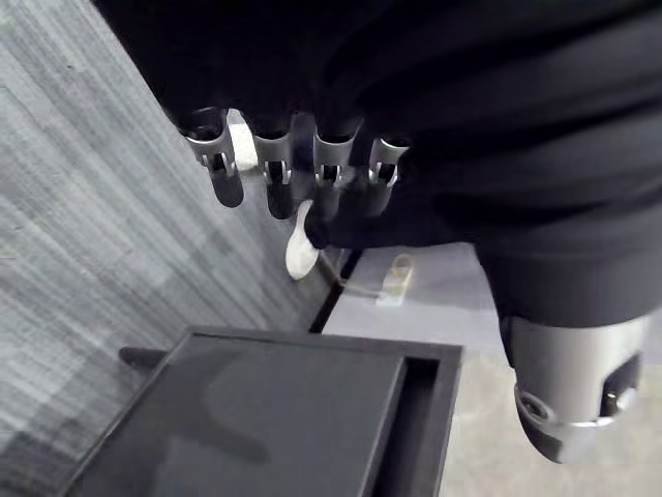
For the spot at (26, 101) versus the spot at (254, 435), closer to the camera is the spot at (254, 435).
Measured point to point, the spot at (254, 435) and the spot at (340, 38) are 298 mm apart.
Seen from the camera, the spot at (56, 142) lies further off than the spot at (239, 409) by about 216 mm.
